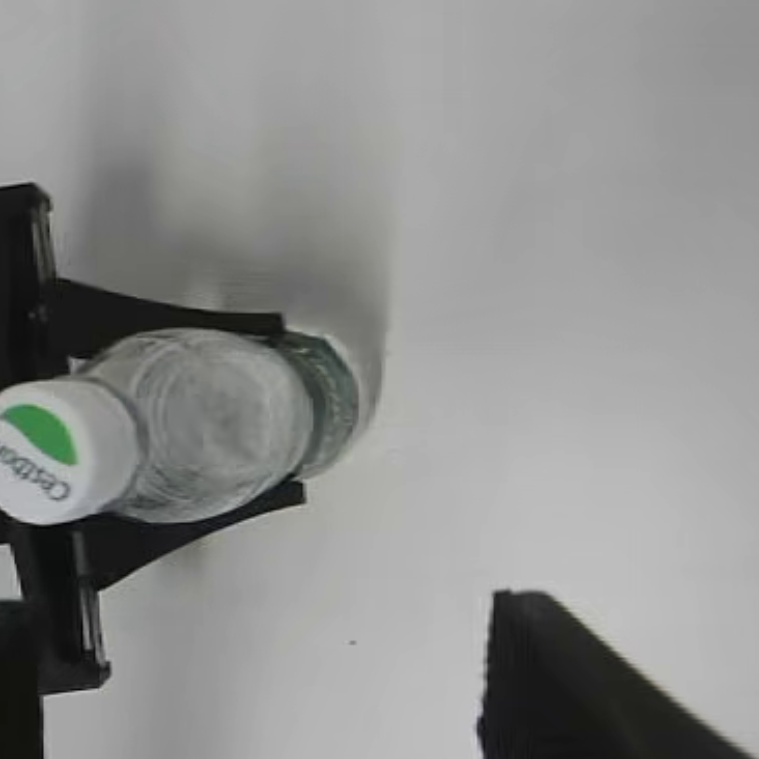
the cap at (48, 451) left/right from fingers ... 1.7 in to the left
the cap at (48, 451) forward distance from tips along the gripper's axis ... 3.9 in
